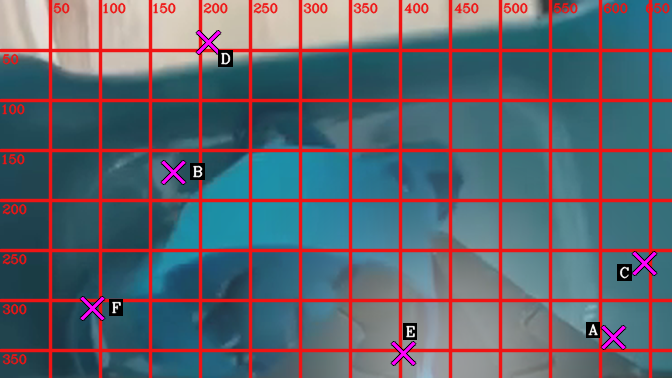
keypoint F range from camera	0.25 meters
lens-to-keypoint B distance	0.26 meters
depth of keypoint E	0.06 meters
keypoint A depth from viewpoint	0.28 meters
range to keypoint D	0.26 meters
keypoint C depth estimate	0.26 meters
